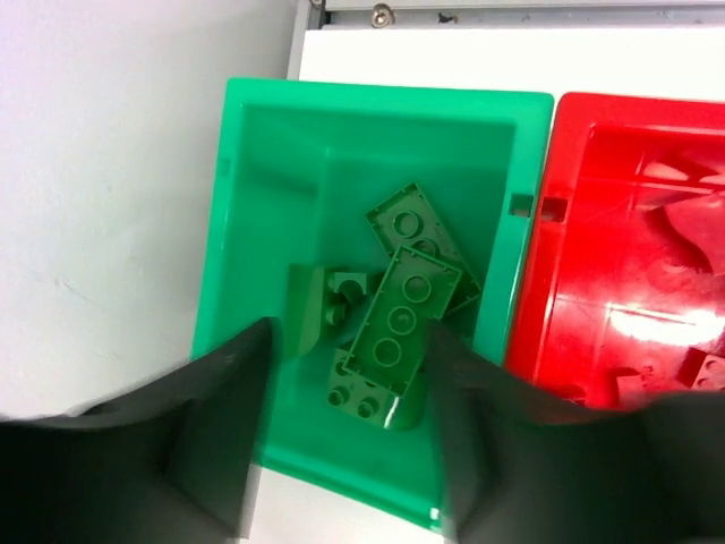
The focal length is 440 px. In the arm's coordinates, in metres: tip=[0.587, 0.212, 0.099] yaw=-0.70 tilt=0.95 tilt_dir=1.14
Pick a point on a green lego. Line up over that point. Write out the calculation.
Green lego: pixel (419, 283)
Spot straight below the gripper: (395, 316)
Gap right in the picture ≈ 0.011 m
Gap up in the picture ≈ 0.015 m
Picture right, in the arm's axes = (cos(yaw), sin(yaw)) = (cos(-0.70), sin(-0.70)) = (0.765, -0.644)
Picture up, in the arm's axes = (-sin(yaw), cos(yaw)) = (0.644, 0.765)
Move = gap right × picture right + gap up × picture up = 0.011 × (0.765, -0.644) + 0.015 × (0.644, 0.765) = (0.018, 0.004) m
Goal = tip + move = (0.587, 0.212) + (0.018, 0.004) = (0.605, 0.216) m
Length of the move = √(0.018² + 0.004²) = 0.018 m
Lined up before moving (within 0.02 m)? 0.018 < 0.02, so yes
